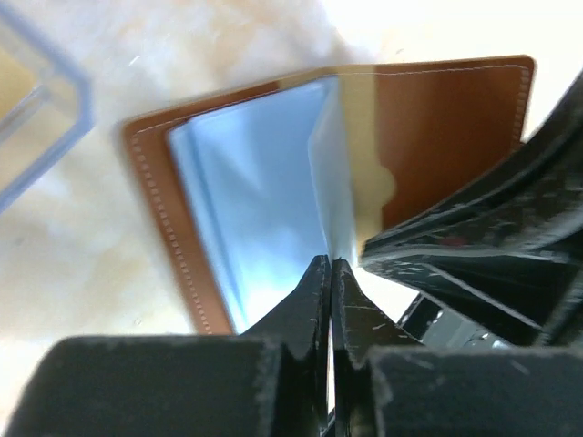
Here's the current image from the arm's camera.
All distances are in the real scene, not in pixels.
Measure the straight-line distance from the spot at pixel (x=86, y=209) to the spot at pixel (x=268, y=240). Tell me briefly.

About 2.7in apart.

The spot at pixel (x=367, y=180) is how far from the camera? Tell me briefly.

The camera is 6.7in from the spot at pixel (x=367, y=180).

Relative to the camera, is the spot at pixel (x=470, y=404) farther off than the spot at pixel (x=16, y=21)? (yes/no)

no

please estimate depth for the spot at pixel (x=374, y=88)
Tell me briefly.

6.0in, roughly.

